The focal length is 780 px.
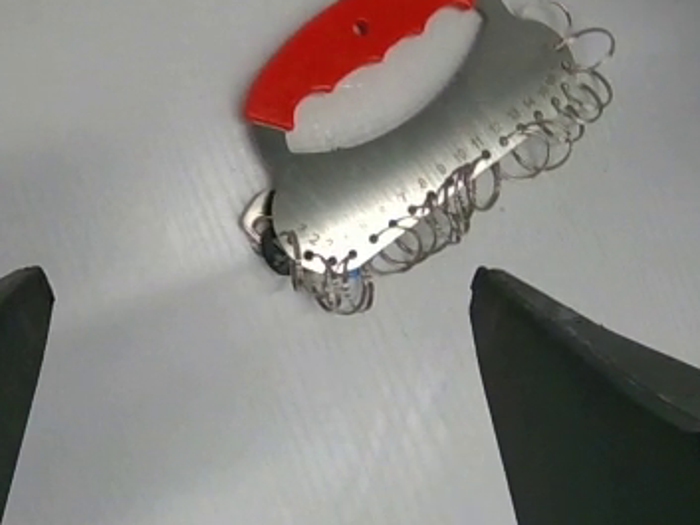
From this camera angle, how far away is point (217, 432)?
0.293 metres

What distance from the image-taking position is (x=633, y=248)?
0.348 m

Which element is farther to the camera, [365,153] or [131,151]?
[365,153]

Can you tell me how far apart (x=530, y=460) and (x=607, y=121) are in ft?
0.830

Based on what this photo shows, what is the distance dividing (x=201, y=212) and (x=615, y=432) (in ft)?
0.711

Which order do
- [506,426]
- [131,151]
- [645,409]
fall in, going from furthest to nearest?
[131,151]
[506,426]
[645,409]

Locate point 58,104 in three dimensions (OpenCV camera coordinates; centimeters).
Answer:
(-10.7, -5.8, 27.2)

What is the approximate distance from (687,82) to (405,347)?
0.177 meters

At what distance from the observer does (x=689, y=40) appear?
0.357m

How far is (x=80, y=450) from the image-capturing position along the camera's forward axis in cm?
27.8

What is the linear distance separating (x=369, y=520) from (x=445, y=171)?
140mm

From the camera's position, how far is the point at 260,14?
29.5cm

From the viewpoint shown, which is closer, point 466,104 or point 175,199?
point 175,199

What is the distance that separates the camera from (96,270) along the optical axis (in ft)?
0.912

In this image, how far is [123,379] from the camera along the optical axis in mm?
282

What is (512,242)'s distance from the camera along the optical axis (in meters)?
0.330

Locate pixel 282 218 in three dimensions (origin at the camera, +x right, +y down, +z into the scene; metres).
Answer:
(-0.026, -0.017, 0.299)

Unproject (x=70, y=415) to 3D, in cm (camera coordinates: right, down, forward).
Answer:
(-10.1, 5.5, 27.6)

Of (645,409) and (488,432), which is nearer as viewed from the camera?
(645,409)

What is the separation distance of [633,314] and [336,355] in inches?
5.25

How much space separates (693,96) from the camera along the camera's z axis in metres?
0.358

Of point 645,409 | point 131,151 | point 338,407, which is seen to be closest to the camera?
point 645,409

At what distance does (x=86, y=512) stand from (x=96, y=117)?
143 mm
